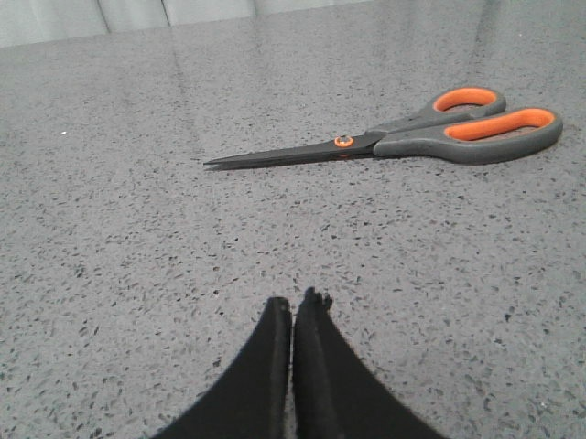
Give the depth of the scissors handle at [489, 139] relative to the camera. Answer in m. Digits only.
0.255
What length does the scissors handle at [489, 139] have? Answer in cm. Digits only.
8.9
